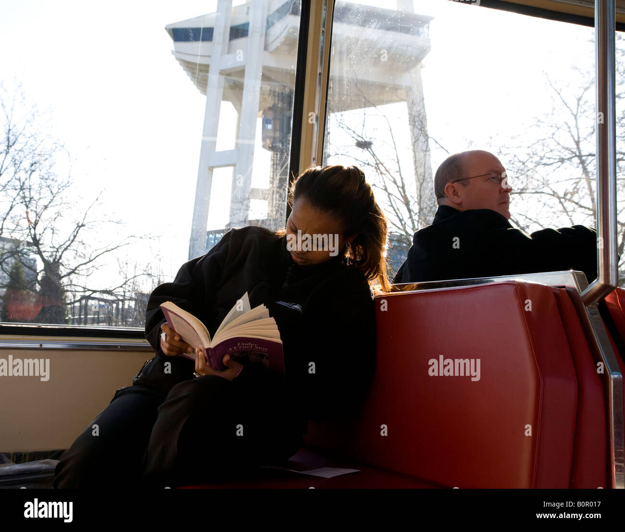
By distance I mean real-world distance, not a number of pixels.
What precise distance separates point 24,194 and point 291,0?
1.72 meters

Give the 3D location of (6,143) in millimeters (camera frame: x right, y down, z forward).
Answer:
(-1327, -530, 2307)

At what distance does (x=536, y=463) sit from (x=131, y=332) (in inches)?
76.4

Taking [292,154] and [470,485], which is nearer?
[470,485]

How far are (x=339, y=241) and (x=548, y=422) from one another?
83cm

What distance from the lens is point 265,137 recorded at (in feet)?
9.40

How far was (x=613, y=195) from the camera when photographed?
1259 mm

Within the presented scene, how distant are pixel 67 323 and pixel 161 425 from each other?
1.37m

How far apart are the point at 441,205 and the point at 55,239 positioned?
1.70m

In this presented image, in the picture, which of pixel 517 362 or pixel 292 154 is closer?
pixel 517 362

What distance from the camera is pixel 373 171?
2979 mm

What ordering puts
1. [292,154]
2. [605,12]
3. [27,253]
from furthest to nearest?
[292,154] → [27,253] → [605,12]

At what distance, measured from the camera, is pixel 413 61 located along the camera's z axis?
303 centimetres

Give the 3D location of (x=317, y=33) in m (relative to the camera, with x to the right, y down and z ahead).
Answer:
(0.02, -1.26, 2.88)

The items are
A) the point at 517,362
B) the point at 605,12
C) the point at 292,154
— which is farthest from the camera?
the point at 292,154

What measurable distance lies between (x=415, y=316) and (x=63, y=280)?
1.72 metres

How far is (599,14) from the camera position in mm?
1388

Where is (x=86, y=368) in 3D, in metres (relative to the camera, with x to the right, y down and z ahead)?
(-1.01, 0.46, 2.36)

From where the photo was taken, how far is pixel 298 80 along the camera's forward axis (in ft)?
9.62

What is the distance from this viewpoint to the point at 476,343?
1189 millimetres

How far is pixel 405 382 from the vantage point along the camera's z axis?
136cm

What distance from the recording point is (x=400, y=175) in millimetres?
3012

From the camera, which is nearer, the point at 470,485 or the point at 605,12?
the point at 470,485
